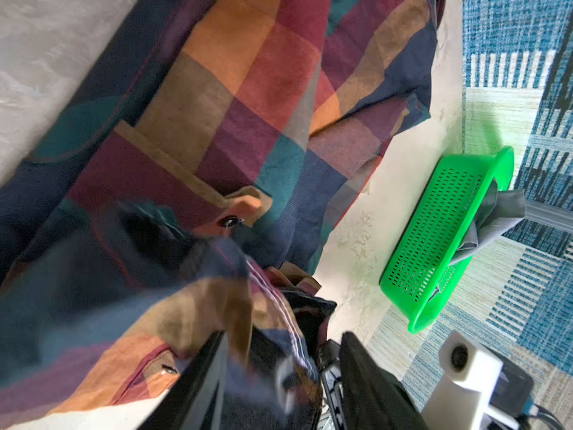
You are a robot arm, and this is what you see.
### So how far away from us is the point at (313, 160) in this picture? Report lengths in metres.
Estimated at 0.237 m.

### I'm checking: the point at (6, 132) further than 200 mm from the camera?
no

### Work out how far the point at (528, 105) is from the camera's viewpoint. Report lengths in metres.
Close to 0.436 m.

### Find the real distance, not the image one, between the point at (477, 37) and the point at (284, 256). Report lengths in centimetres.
It's about 46.6 cm.

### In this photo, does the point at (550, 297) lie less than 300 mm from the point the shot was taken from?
no

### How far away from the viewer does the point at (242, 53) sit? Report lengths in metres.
I'd say 0.142 m.

